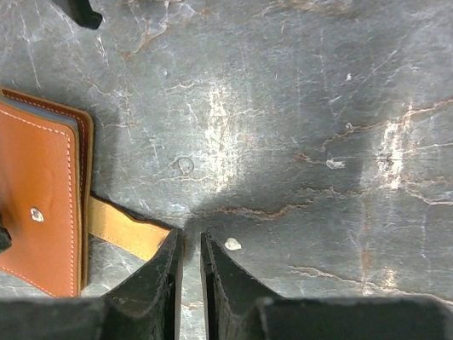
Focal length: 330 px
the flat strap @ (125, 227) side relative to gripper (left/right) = left
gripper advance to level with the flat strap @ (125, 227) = 1.4 cm
